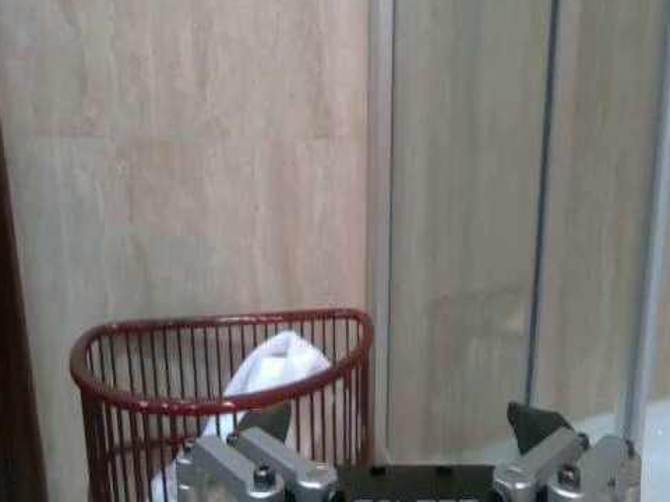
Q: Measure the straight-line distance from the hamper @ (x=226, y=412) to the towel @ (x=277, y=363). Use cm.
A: 10.6
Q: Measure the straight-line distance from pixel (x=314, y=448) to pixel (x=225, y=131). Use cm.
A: 35.8
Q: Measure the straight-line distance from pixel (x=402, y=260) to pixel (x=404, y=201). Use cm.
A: 6.9
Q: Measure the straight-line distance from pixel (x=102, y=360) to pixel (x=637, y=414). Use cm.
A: 65.4
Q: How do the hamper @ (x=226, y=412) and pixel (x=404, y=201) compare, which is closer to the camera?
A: hamper @ (x=226, y=412)
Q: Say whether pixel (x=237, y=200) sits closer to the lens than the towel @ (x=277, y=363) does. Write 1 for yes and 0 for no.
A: 0
